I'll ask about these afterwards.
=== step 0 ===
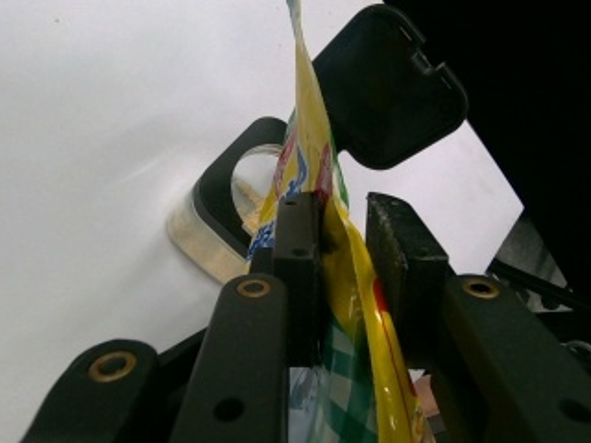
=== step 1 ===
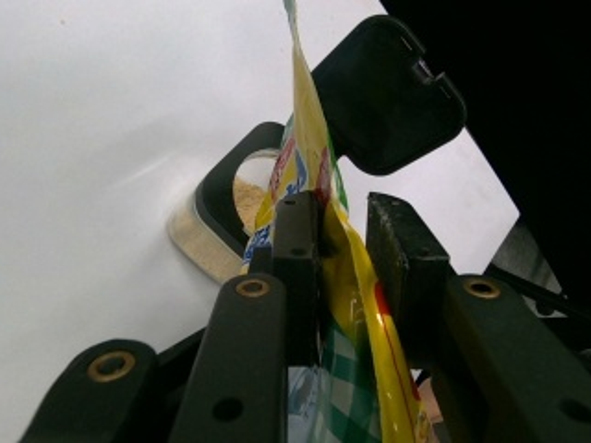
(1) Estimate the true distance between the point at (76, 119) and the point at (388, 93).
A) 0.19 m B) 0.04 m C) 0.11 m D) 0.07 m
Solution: A
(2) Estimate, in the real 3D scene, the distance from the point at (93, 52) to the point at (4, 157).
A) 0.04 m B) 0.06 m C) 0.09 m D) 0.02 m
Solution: C
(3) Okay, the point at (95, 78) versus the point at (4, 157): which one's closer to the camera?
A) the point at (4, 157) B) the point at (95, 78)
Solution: A
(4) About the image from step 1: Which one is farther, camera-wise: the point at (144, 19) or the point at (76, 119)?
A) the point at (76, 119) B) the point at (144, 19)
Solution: B
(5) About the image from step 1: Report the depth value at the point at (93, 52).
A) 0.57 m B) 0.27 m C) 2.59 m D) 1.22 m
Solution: B
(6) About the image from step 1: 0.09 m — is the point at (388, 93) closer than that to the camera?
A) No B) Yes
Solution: A
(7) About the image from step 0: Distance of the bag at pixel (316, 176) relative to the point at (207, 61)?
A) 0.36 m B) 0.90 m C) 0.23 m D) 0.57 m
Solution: C
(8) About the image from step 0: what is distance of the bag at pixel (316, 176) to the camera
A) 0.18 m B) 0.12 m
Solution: B
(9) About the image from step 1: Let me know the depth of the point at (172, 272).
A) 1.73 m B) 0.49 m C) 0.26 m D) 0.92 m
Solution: C
